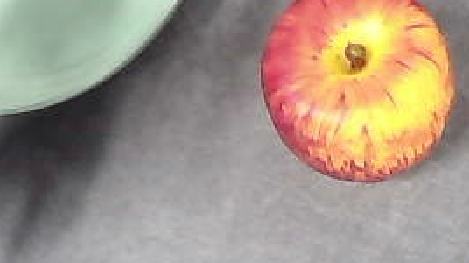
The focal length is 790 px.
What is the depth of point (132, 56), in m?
0.368
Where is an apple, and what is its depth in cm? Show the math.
Position in the image: (357, 74)
Edge pixels: (271, 119), (445, 40)
Size in the image = sqrt((445 - 271)^2 + (119 - 40)^2) = 191 px
Physical size ≈ 6.6 cm
Depth = focal length * physical size / size in the image = 790 * 6.6 / 191 = 27.3 cm
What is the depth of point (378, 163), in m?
0.283
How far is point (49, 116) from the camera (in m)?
0.396
